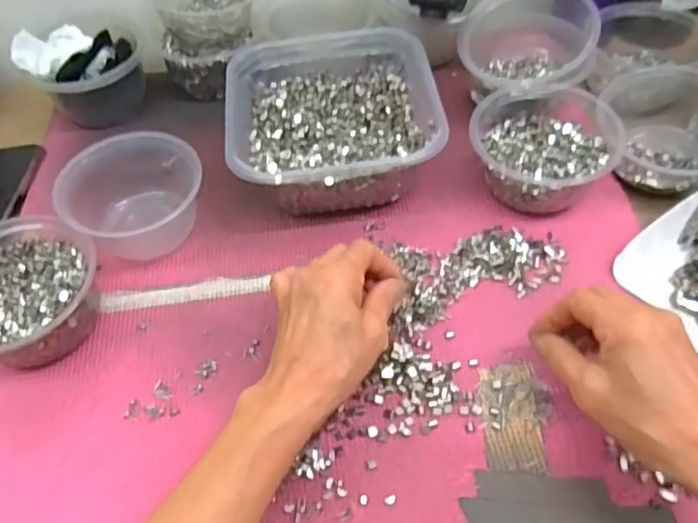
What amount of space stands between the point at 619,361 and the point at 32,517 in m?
0.366

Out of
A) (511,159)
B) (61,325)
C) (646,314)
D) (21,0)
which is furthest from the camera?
(21,0)

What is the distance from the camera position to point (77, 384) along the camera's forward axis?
17.24 inches

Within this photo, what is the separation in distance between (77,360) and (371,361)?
229mm

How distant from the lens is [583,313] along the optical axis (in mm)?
345

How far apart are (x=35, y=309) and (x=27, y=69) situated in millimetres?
270

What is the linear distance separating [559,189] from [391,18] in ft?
0.843

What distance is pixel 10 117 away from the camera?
662mm

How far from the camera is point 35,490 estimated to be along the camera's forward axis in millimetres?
394

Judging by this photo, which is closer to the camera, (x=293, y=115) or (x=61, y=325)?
(x=61, y=325)

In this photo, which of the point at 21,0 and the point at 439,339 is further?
the point at 21,0

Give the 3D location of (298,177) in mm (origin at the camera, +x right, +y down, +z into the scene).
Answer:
(-39, -66, 474)

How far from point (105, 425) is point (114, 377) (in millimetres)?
36

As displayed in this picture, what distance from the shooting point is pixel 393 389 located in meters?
0.417

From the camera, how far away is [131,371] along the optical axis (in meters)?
0.441

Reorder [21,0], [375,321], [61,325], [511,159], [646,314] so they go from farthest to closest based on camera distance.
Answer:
[21,0] → [511,159] → [61,325] → [375,321] → [646,314]

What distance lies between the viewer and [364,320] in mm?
378

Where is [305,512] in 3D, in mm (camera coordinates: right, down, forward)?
(-27, 155, 374)

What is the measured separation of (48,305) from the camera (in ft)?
1.388

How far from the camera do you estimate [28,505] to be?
1.272 ft

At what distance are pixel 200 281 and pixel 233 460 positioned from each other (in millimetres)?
202

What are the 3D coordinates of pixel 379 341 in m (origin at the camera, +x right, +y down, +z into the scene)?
(0.019, 0.050, 0.376)

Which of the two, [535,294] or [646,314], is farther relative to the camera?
[535,294]
